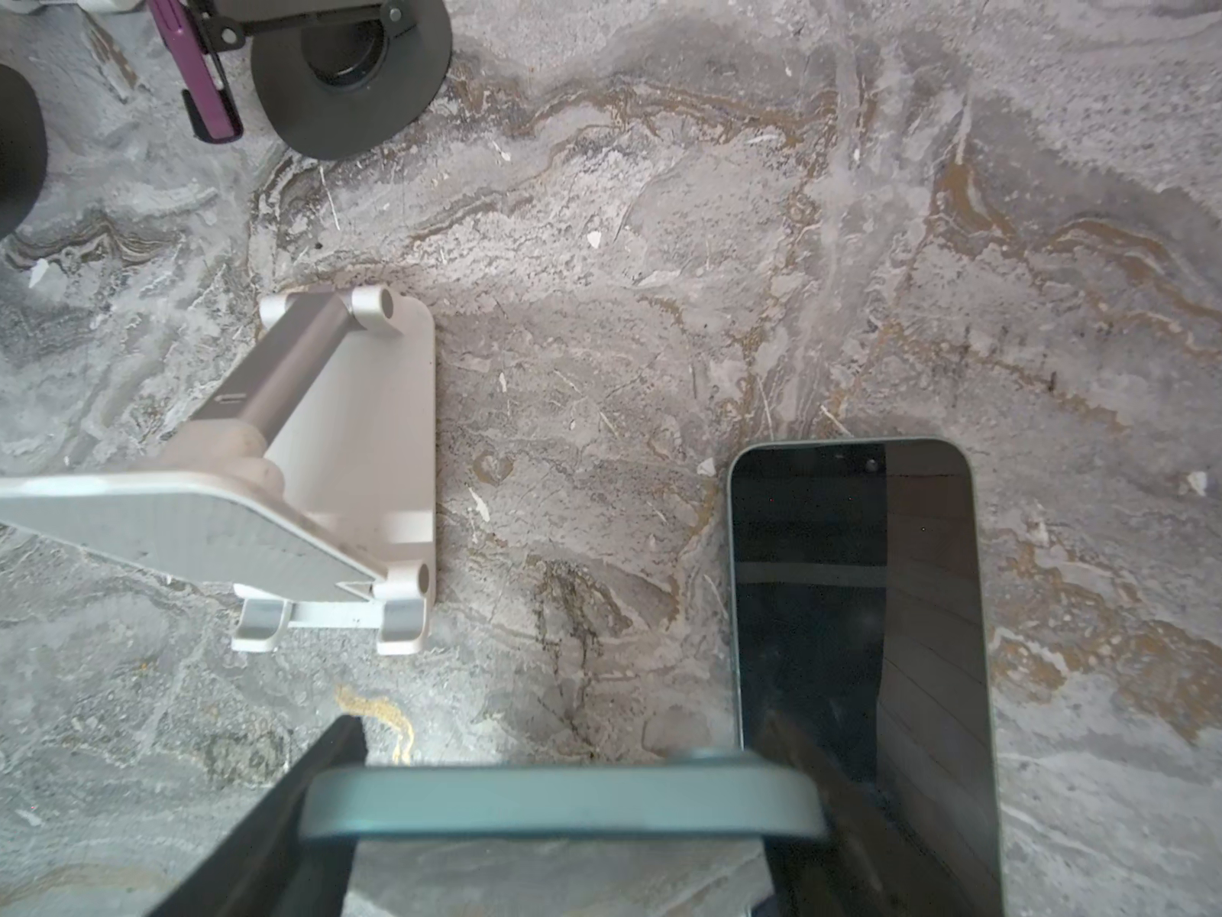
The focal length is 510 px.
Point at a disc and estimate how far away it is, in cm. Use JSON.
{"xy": [331, 122], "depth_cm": 20.4}
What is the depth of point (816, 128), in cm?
17.8
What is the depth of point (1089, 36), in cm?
16.8
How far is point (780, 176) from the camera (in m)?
0.18
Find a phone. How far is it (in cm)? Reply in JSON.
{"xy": [855, 562], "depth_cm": 15.6}
